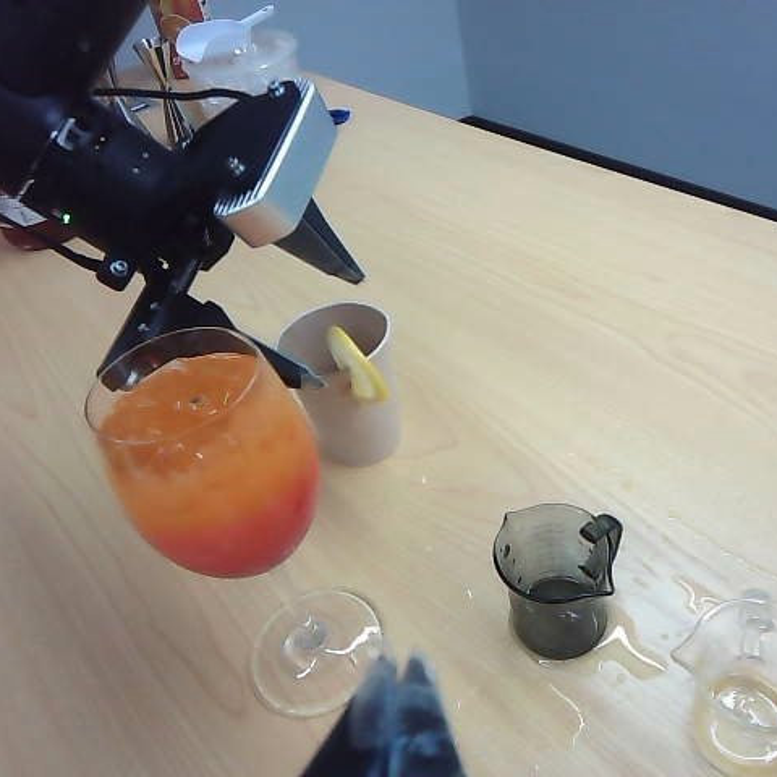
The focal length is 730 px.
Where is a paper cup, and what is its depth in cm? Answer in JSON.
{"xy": [352, 434], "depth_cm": 48.0}
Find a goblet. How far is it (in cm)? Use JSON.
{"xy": [222, 470], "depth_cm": 26.7}
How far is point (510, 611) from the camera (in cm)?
40.8
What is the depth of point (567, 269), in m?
0.652
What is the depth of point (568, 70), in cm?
212.7
